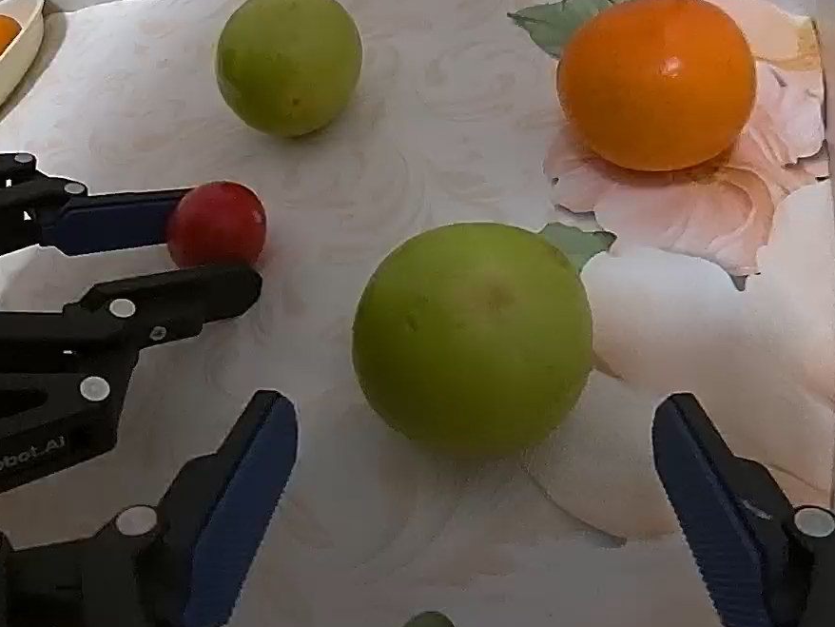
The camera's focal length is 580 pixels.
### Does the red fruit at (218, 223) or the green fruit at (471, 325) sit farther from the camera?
red fruit

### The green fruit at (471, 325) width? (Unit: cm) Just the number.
4.7

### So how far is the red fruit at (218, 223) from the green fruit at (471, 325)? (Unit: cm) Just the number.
9.0

